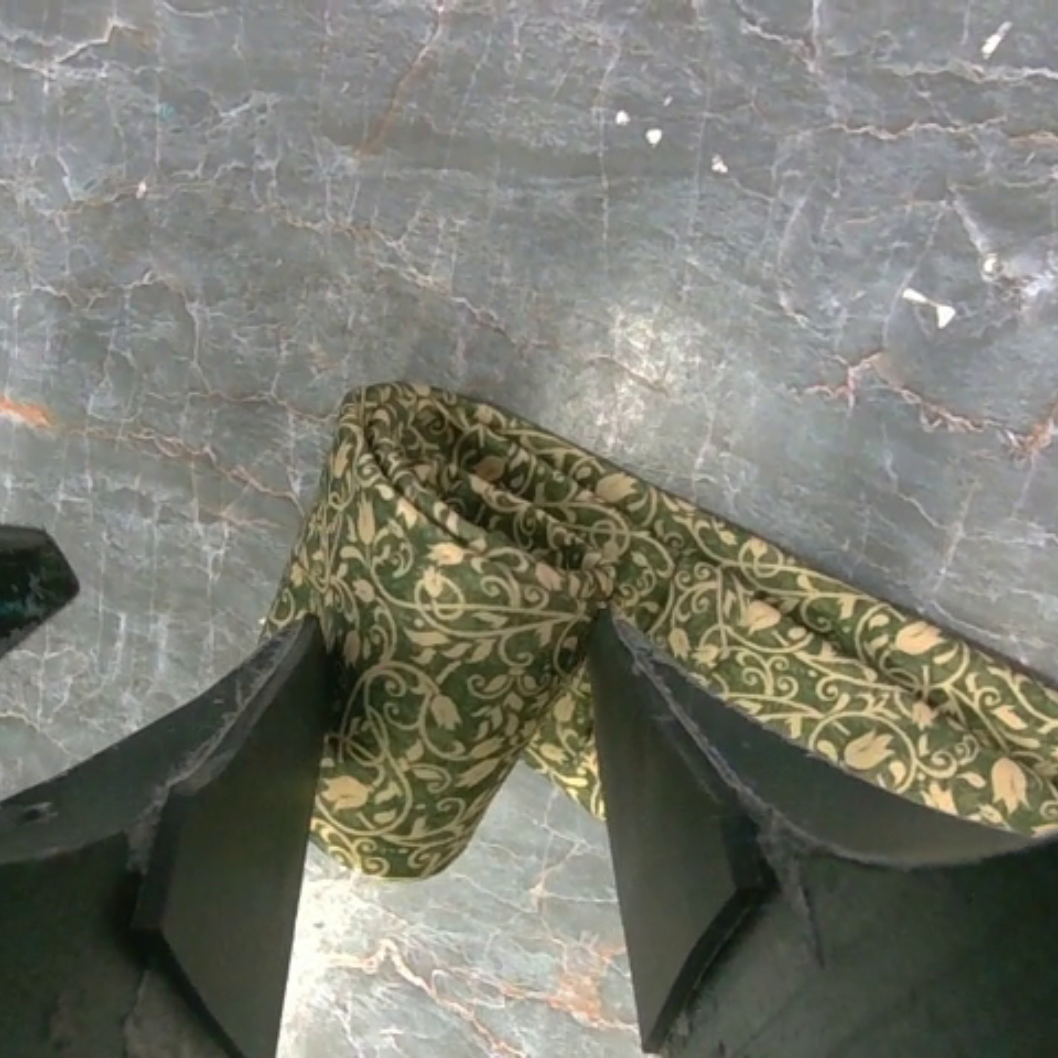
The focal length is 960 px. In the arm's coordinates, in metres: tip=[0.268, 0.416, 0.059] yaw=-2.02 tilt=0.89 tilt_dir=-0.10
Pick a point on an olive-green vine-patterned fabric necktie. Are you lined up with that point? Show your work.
Olive-green vine-patterned fabric necktie: pixel (446, 578)
Going straight down, the gripper lands at: (456, 639)
Gap right in the image ≈ 0.004 m
Gap up in the image ≈ 0.011 m
Image right, in the arm's axes = (cos(yaw), sin(yaw)) = (cos(-2.02), sin(-2.02)) = (-0.434, -0.901)
Image up, in the arm's axes = (-sin(yaw), cos(yaw)) = (0.901, -0.434)
Move = gap right × image right + gap up × image up = 0.004 × (-0.434, -0.901) + 0.011 × (0.901, -0.434) = (0.008, -0.008) m
Goal = tip + move = (0.268, 0.416) + (0.008, -0.008) = (0.276, 0.408) m
Distance to move = √(0.008² + (-0.008)²) = 0.011 m
Lined up (within 0.02 m)? 0.011 < 0.02, so yes
